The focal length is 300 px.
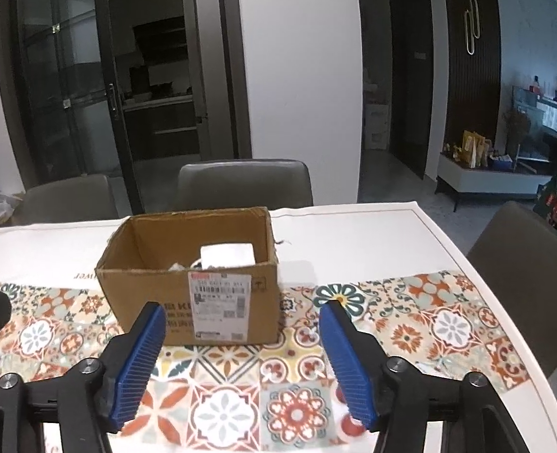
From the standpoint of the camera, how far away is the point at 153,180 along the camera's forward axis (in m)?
2.838

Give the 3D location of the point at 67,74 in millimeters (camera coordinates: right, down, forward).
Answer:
(-1212, -917, 1262)

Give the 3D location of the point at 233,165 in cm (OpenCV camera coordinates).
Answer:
(-11.8, -16.4, 78.7)

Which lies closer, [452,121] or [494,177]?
[494,177]

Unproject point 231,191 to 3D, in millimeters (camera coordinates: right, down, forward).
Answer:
(-125, -93, 791)

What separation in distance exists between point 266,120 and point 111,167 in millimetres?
1006

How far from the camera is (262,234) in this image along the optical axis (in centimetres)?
47.9

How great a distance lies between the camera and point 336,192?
5.488ft

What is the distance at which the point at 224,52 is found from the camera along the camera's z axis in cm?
134.9

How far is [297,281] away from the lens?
1.761ft

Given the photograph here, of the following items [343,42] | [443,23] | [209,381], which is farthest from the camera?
[443,23]

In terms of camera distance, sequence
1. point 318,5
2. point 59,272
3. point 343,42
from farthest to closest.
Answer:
point 343,42 → point 318,5 → point 59,272

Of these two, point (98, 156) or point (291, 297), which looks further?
point (98, 156)

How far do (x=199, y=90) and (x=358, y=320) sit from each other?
1573mm

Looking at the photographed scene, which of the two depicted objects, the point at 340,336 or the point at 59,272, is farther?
the point at 59,272

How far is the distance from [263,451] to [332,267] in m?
0.365

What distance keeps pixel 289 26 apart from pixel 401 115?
2370mm

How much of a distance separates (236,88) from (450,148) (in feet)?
6.355

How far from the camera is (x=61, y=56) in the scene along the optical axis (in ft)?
3.918

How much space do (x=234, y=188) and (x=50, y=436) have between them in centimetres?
70.4

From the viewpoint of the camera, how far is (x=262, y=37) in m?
1.218

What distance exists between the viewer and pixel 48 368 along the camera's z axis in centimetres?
33.2

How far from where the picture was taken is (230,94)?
1.458 m
